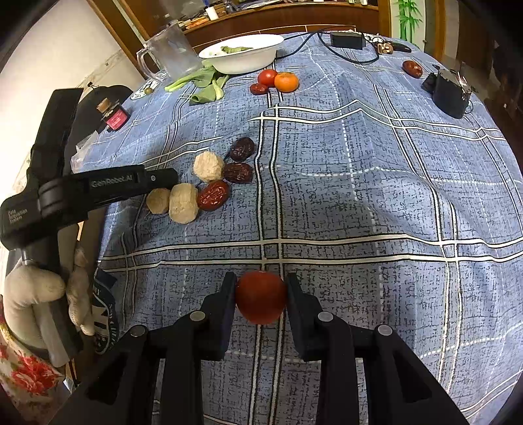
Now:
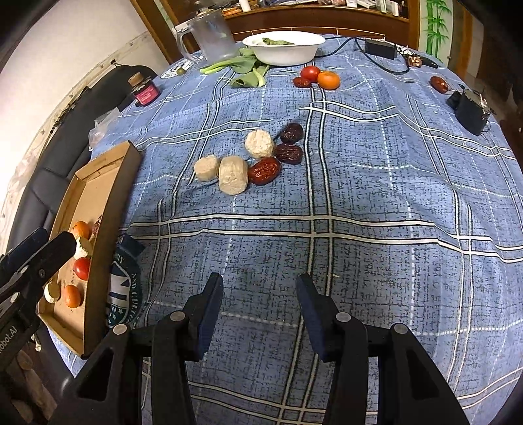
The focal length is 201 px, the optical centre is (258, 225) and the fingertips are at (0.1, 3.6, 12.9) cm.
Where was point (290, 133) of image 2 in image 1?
[238, 149]
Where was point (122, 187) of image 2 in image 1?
[94, 220]
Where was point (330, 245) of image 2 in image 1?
[281, 271]
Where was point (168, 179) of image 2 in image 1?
[130, 210]
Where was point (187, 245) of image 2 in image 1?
[150, 276]
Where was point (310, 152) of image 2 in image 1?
[260, 167]
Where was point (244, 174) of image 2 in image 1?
[192, 202]
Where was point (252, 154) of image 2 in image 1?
[201, 178]
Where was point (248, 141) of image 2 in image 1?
[196, 166]
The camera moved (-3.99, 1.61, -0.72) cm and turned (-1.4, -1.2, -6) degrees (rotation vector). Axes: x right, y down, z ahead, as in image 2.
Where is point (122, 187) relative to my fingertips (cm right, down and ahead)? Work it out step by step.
Same point in image 1: (94, 220)
Lens distortion: too large to triangulate
Estimated depth ≈ 22.8 cm
Right of the camera ≈ -18.8 cm
Down from the camera ≈ -5.2 cm
Offset = (right, down, depth) − fingertips = (-18.8, -5.2, 22.8) − (0.1, 3.6, 12.9) = (-18.9, -8.8, 9.9) cm
If I closed now, would that point be between the fingertips? no
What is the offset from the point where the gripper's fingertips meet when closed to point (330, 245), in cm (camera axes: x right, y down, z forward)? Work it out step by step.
Same point in image 1: (281, 271)
Lens distortion: small
Corrected for the turn = (281, 271) rotated by (1.4, 1.2, 6) degrees = (280, 268)
Disparity in x = 280 − 330 = -50 px
Pixels from centre = 280 − 258 = 22 px
Depth = (focal length × move right − pixels from centre × move ahead) / disparity = (201 × (-3.99) − 22 × (-0.72)) / (-50) = (-801.99 − (-15.84)) / (-50) = -786.15 / (-50) = 15.7 cm
Right of the camera ≈ 6.0 cm
Down from the camera ≈ 1.6 cm
Offset = (right, down, depth) − fingertips = (6.0, 1.6, 15.7) − (0.1, 3.6, 12.9) = (5.9, -2.0, 2.8) cm
If I closed now, would that point be between the fingertips? no
